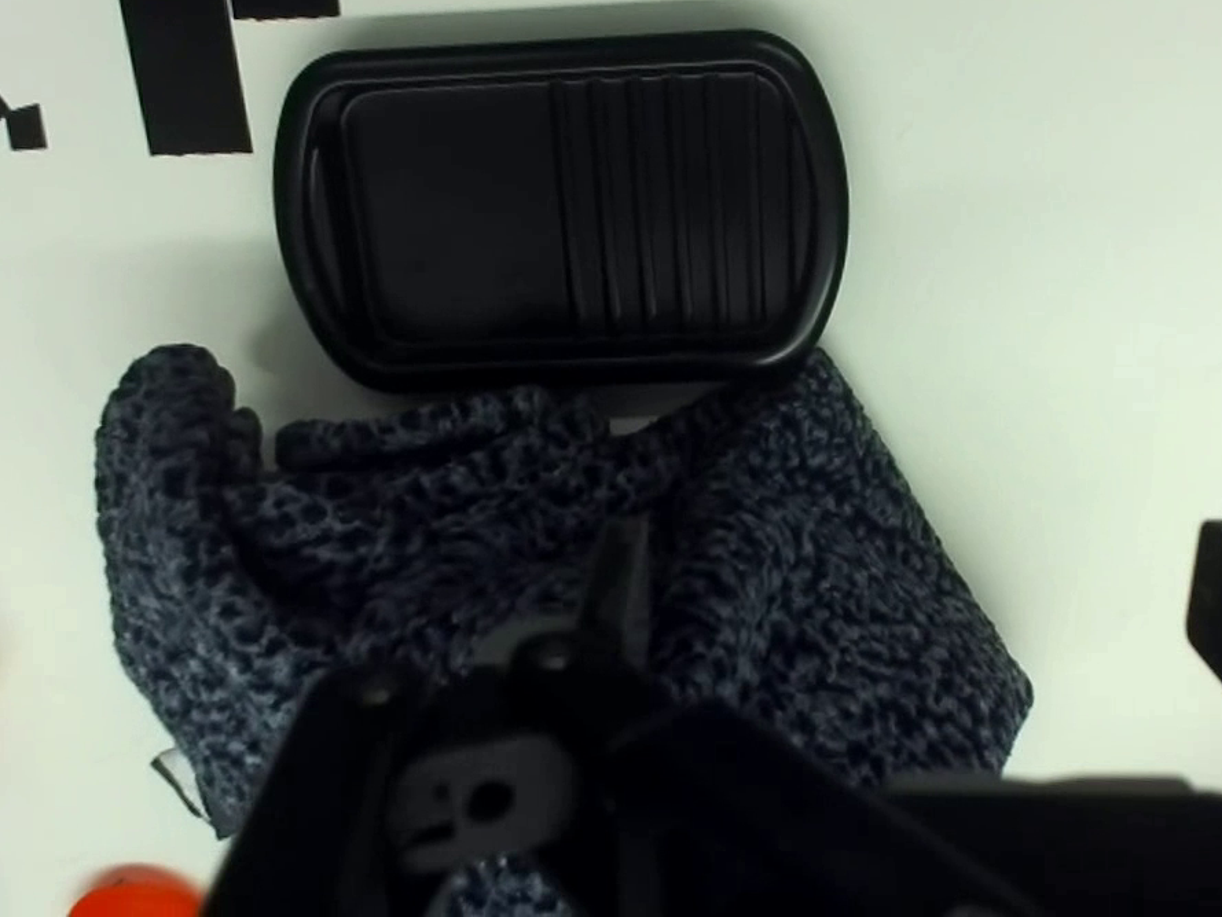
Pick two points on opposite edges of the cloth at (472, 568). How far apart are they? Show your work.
Physical span ≈ 37.0 cm
Endpoints: (110, 597), (933, 533)
Span in pixels = √((933 - 110)² + (597 - 533)²) = 825 px
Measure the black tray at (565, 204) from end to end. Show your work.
Physical span ≈ 25.8 cm
Endpoints: (277, 229), (846, 199)
Span in pixels = √((846 - 277)² + (229 - 199)²) = 570 px
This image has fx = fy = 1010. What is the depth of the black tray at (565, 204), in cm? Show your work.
Depth = focal length × physical span / span in pixels = 1010 × 25.8 / 570 = 45.7 cm
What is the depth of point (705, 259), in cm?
48.2
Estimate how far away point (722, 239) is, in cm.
47.9
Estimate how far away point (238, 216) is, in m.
0.489
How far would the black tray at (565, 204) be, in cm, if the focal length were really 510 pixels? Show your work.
Depth = focal length × physical span / span in pixels = 510 × 25.8 / 570 = 23.1 cm
